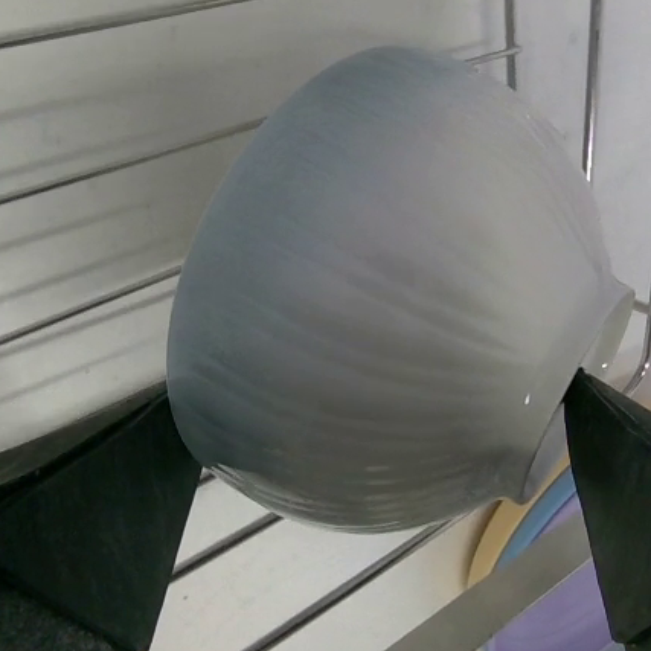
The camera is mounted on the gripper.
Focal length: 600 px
### How far is the dish rack seen at (81, 28) displaced sideways from the gripper fingers (mm)?
Left 74mm

### How far must the end effector move forward until its tips are level with the dish rack seen at (81, 28) (mm)?
Roughly 62mm

